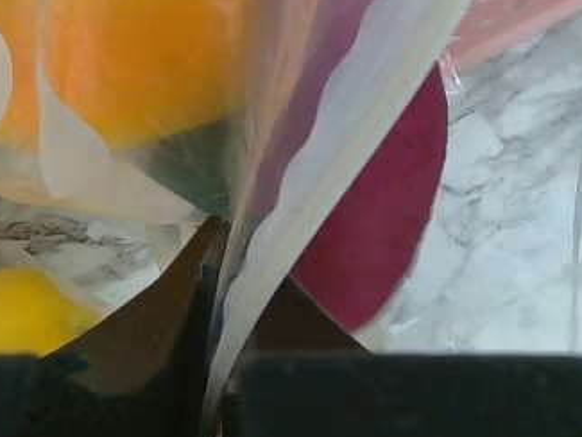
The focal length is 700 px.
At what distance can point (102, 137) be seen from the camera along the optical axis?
0.16 meters

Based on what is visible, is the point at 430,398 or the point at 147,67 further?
the point at 147,67

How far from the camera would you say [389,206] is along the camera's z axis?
0.17 metres

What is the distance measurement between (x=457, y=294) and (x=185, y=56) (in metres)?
0.26

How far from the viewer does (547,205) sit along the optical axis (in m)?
0.38

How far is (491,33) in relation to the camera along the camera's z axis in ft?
0.76

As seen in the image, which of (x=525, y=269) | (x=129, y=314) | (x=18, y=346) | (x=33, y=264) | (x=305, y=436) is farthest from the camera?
(x=525, y=269)

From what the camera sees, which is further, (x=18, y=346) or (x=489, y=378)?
(x=18, y=346)

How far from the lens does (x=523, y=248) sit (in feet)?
1.26

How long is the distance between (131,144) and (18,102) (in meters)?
0.03

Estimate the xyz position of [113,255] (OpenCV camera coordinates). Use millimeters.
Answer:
(-74, 15, 292)

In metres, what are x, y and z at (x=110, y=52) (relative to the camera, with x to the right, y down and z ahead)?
(-0.043, -0.039, 0.162)

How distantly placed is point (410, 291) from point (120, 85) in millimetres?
236

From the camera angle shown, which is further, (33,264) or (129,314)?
(33,264)

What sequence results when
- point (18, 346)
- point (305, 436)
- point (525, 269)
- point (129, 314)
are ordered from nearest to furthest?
point (305, 436), point (129, 314), point (18, 346), point (525, 269)

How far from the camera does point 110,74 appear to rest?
0.16 m

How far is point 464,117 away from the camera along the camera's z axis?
1.104 ft

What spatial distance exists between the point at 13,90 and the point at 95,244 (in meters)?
0.13

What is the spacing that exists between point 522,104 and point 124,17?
243 mm

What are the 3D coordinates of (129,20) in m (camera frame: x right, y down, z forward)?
(-0.038, -0.047, 0.161)

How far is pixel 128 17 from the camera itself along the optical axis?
0.16 meters

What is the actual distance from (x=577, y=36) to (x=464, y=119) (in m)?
0.07

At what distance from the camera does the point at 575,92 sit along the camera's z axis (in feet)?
1.18
